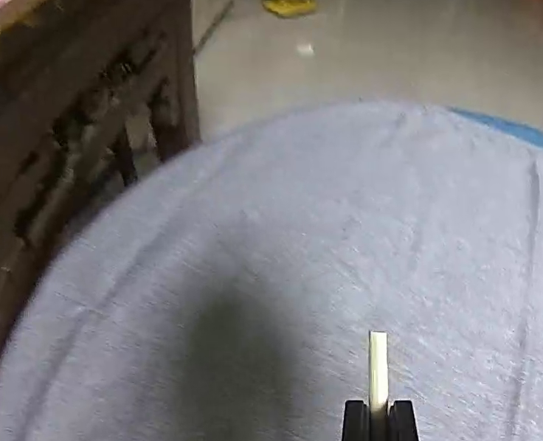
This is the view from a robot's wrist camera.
<question>At what distance from the camera does the spot at <388, 15> appear?</question>
<answer>94.0 in</answer>
<question>How far off is the spot at <77, 98> from whoever took this picture?</question>
<answer>17.3 in</answer>
<question>What's the distance to the spot at <373, 308> from the camera position?</question>
<answer>14.0 in</answer>
<question>Compute the depth of the spot at <113, 409> in camera coordinates.</question>
<answer>11.9 in</answer>
<question>Where along the depth axis is the spot at <240, 166>, counting from the camera?</question>
<answer>18.8 in</answer>
